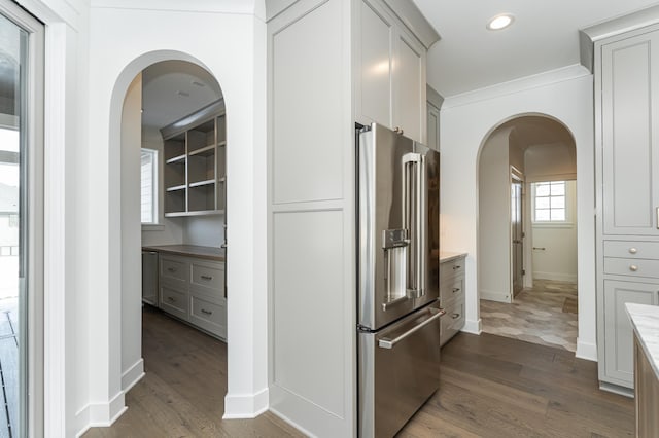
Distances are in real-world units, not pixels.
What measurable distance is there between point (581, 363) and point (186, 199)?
462 cm

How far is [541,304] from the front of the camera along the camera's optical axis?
15.5 feet

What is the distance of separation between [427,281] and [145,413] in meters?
2.02

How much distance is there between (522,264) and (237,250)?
5.75 meters

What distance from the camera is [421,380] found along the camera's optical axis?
2039 millimetres

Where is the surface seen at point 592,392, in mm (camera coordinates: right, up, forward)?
(1916, -1263, 2283)

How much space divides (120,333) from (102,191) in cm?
97

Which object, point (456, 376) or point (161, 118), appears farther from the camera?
point (161, 118)

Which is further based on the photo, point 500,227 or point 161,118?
point 500,227

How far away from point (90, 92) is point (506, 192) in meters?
5.22

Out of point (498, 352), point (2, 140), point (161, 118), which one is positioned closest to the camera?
point (2, 140)

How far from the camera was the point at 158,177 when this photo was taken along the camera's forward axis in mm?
4648

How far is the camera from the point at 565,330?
360cm

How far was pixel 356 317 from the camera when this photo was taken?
5.49 feet

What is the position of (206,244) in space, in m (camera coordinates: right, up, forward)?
(-1.75, -0.36, 4.47)

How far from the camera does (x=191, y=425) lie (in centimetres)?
189

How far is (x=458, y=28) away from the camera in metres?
2.33

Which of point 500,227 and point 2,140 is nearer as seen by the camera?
point 2,140

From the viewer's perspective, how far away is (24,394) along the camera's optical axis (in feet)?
5.25

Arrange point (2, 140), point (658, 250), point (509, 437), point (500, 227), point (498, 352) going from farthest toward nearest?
point (500, 227)
point (498, 352)
point (658, 250)
point (509, 437)
point (2, 140)

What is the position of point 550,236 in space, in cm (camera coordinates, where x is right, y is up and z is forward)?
(465, -38, 661)

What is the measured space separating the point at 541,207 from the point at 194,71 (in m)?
7.05

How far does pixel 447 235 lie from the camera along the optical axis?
3691 mm
